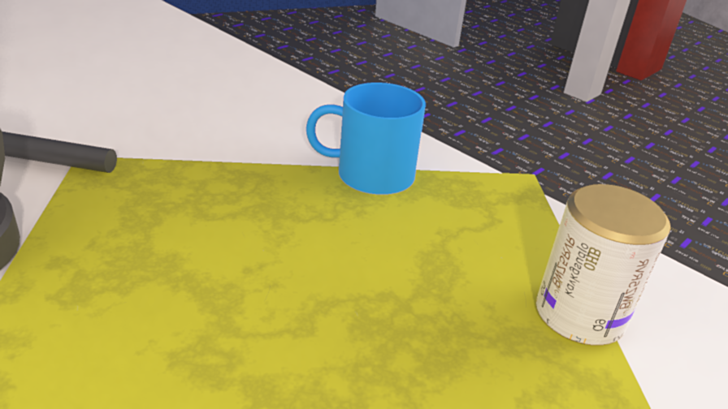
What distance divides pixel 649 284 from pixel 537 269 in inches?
4.01

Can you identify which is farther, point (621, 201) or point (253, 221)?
point (253, 221)

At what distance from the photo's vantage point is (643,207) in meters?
0.478

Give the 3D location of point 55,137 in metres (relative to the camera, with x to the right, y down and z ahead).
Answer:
(-0.341, -0.074, 0.709)

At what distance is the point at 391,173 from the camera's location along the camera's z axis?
2.134 feet

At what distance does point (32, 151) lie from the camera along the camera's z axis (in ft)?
2.123

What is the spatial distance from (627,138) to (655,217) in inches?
84.25

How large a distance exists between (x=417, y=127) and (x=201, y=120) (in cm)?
28.1

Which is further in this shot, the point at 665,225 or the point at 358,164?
the point at 358,164

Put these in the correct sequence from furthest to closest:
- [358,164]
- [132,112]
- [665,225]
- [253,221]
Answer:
[132,112] → [358,164] → [253,221] → [665,225]

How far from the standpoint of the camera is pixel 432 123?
241.2 centimetres

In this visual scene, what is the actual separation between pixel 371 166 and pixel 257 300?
19.5cm

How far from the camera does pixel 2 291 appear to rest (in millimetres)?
507

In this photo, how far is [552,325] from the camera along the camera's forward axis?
1.684 feet

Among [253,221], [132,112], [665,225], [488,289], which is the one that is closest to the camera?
[665,225]

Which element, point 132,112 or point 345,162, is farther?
point 132,112

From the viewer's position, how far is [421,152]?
29.36 inches

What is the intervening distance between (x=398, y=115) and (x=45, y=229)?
364 mm

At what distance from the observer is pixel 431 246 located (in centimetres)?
59.9

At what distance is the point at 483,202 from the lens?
26.23 inches

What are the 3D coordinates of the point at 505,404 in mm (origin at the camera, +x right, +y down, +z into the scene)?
(101, 142, 455)

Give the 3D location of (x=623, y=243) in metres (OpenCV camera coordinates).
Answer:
(0.181, 0.027, 0.447)

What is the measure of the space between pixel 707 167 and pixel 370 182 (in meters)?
2.051
